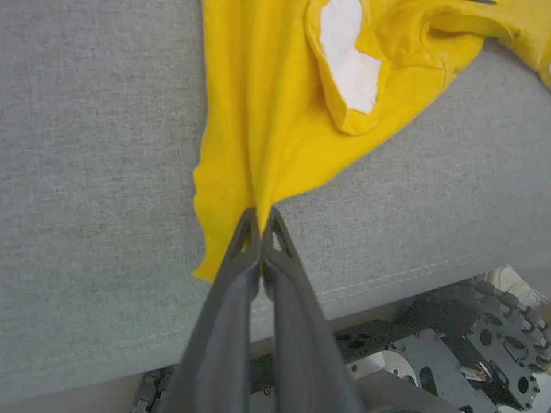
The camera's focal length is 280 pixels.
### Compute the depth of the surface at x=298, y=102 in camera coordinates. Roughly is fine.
5 in

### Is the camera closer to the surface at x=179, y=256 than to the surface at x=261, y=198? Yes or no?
No

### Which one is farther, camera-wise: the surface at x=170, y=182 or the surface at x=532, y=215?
The surface at x=532, y=215

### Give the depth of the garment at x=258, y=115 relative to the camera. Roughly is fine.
5 in

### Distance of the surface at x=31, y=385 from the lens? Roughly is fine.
5 in

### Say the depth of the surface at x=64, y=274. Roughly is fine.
5 in

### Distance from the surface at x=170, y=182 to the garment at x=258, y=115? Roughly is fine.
2 in

